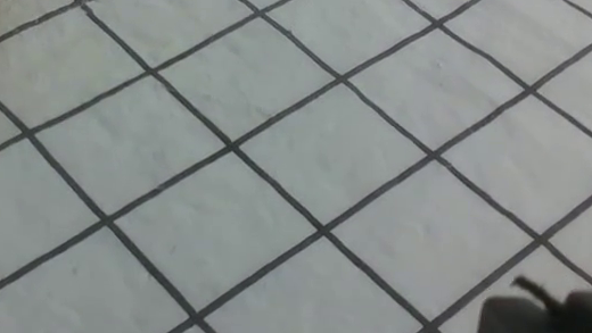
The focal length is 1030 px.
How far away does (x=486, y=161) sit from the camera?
1.110ft

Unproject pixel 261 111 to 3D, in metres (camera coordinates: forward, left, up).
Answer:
(0.337, 0.011, 0.018)

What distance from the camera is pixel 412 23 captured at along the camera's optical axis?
1.243 feet

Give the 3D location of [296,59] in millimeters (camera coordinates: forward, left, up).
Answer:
(357, 0, 37)

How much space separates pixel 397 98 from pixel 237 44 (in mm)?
57

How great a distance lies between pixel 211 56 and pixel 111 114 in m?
0.045

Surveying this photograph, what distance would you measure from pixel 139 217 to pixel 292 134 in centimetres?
6.1

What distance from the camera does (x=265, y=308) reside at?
0.943ft

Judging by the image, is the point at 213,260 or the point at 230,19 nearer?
the point at 213,260

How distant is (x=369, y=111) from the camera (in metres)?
0.345

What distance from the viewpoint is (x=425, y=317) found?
0.968 ft

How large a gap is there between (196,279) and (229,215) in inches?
1.01

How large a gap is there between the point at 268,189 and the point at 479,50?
10.5 cm

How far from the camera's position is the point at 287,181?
320mm

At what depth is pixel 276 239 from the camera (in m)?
0.304

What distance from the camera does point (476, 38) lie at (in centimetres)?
37.9

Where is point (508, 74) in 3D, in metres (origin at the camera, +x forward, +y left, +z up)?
(0.369, -0.072, 0.032)

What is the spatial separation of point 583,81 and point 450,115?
0.176ft

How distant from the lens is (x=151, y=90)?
336mm
